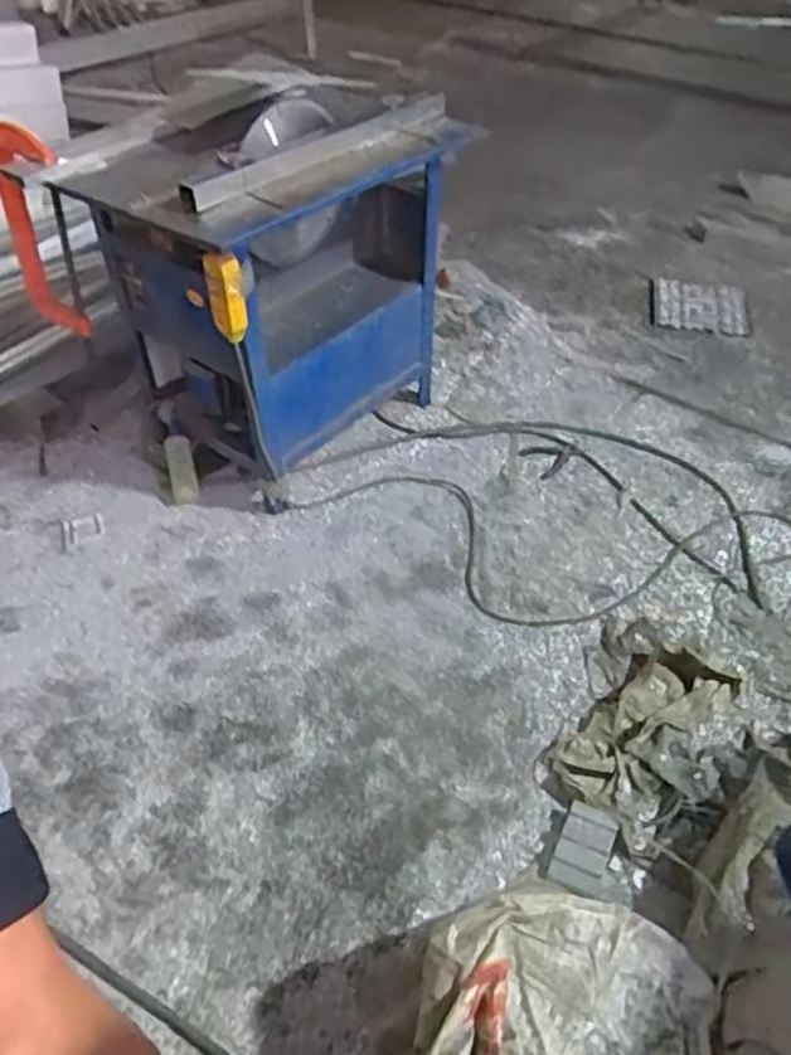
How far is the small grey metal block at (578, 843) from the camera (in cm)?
119.9
